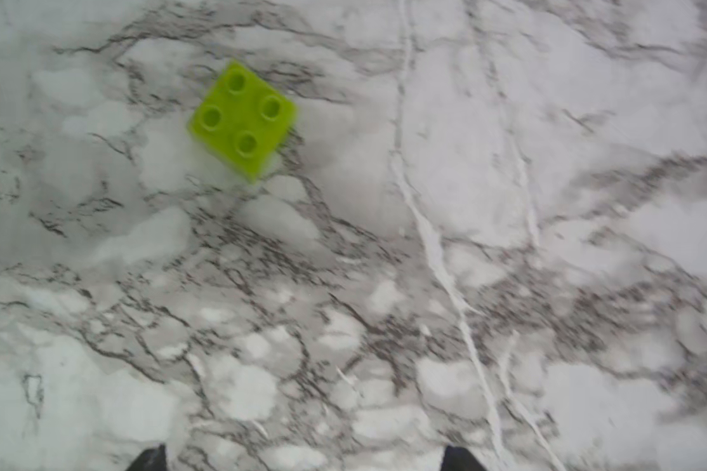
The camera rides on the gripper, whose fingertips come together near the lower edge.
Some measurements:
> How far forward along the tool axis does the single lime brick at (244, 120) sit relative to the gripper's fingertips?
9.9 cm
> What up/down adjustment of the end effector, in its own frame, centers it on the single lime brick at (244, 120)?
Up 4.9 cm
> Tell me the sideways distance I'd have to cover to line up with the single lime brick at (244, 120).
Left 2.0 cm
